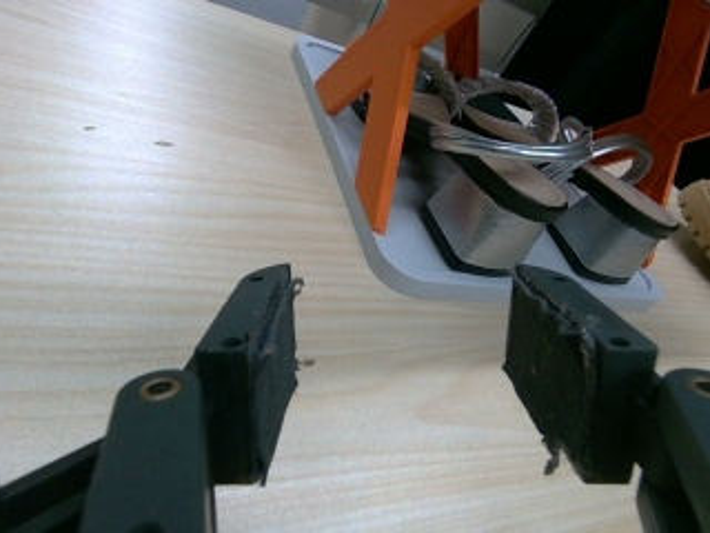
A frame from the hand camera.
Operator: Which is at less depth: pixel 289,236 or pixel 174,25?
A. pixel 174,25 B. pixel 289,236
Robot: B. pixel 289,236
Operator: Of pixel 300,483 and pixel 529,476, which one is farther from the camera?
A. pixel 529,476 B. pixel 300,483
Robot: A. pixel 529,476
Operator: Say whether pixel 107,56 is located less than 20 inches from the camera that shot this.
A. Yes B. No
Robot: A. Yes
